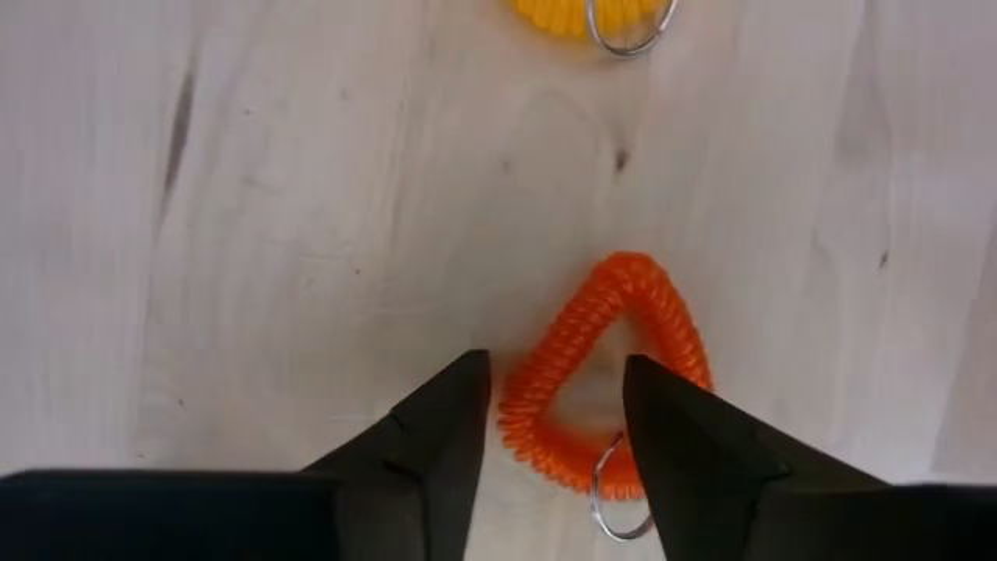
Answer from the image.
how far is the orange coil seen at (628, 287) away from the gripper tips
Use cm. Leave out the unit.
2.7
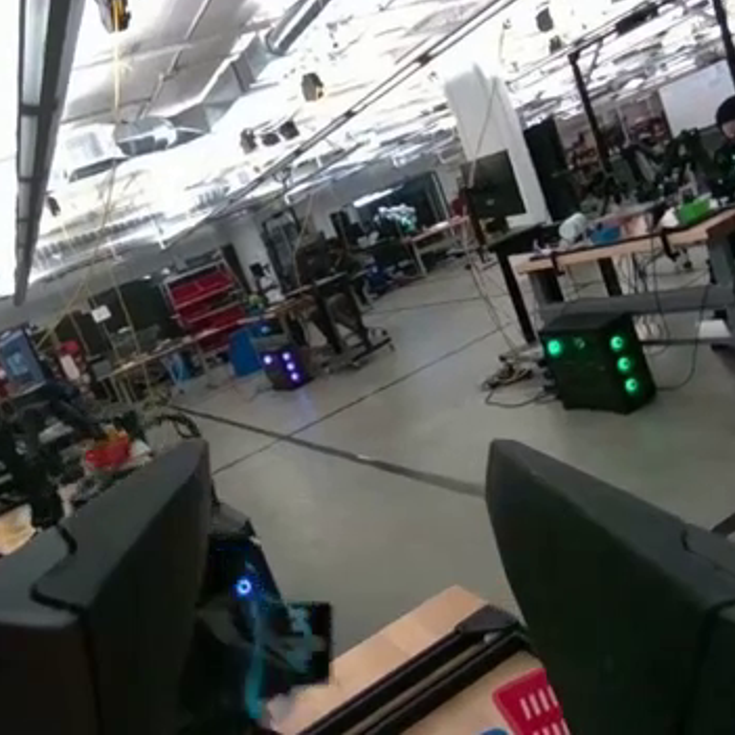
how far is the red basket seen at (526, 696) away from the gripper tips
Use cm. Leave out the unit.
44.6
